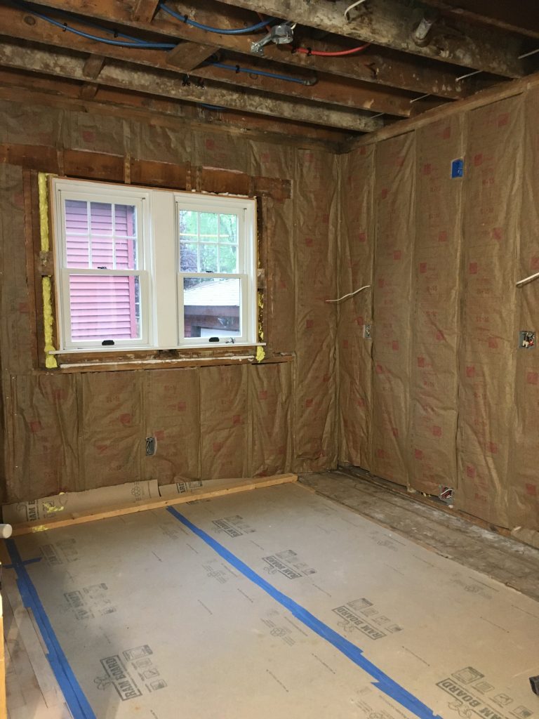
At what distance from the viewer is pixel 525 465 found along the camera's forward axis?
3.47 metres

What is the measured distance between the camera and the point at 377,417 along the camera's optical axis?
15.2 feet

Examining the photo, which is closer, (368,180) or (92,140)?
(92,140)

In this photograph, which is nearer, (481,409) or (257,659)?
(257,659)

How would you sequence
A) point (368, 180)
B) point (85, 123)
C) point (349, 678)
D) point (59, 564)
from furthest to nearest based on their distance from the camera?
point (368, 180) > point (85, 123) > point (59, 564) > point (349, 678)

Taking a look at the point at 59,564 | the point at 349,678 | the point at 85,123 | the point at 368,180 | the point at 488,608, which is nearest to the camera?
the point at 349,678

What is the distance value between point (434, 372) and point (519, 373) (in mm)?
703

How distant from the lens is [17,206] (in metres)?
3.66

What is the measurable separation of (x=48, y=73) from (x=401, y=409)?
340 cm

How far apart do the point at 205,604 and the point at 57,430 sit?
1785mm

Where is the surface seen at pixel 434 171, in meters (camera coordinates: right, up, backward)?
(1.21, 1.38, -3.99)

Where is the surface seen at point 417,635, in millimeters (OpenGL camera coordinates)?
(681, -1267, -2498)

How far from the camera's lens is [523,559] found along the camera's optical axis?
128 inches

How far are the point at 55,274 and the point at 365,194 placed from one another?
8.51ft

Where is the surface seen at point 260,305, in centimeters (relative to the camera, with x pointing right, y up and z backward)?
(-8, 46, -464)

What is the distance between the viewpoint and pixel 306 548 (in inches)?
135

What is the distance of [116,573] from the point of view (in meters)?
3.09

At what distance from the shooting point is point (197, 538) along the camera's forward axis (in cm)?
355

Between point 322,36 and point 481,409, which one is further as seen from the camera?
point 481,409

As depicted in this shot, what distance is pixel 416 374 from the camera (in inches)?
167

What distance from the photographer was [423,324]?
4148mm

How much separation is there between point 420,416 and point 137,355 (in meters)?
2.22

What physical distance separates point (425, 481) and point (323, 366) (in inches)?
54.0
